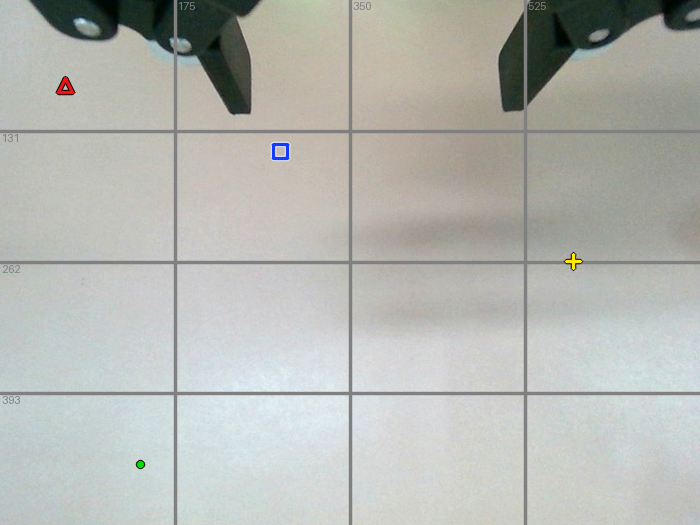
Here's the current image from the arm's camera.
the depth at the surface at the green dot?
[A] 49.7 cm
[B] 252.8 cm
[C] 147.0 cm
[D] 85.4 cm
[A] 49.7 cm
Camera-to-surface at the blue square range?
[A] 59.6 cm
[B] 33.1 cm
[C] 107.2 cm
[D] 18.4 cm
[A] 59.6 cm
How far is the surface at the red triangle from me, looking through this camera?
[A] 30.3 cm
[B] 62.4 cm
[B] 62.4 cm
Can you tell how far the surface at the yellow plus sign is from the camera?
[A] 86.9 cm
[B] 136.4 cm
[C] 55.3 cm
[C] 55.3 cm
